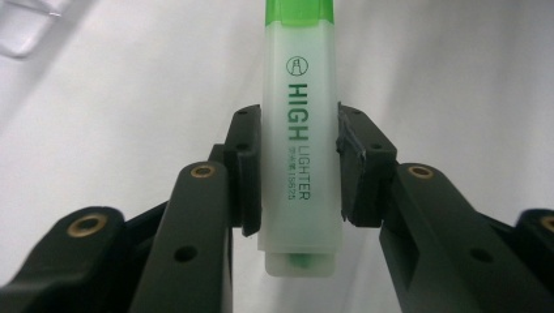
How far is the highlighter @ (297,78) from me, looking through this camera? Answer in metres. 0.085
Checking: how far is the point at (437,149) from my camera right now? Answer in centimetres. 15.0
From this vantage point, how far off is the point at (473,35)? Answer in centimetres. 17.2
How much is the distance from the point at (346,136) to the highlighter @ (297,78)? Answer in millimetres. 23
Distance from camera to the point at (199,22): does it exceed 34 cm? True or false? false
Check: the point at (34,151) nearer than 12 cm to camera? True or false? false
